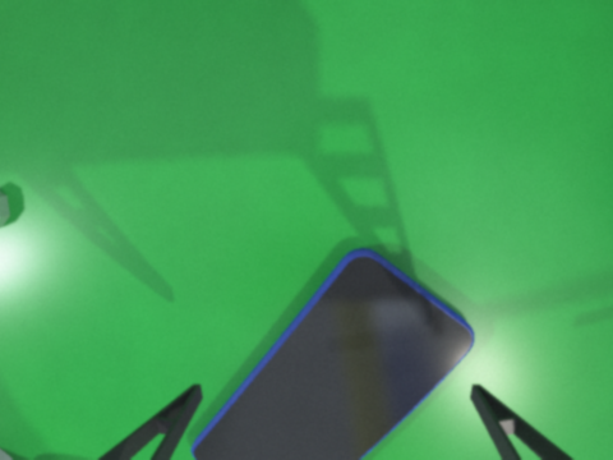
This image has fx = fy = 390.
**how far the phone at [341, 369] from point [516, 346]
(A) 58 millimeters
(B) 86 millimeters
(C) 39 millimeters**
(B)

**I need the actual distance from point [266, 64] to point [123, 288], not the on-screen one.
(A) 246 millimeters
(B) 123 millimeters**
(B)

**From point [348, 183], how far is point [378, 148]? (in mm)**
19 millimeters.

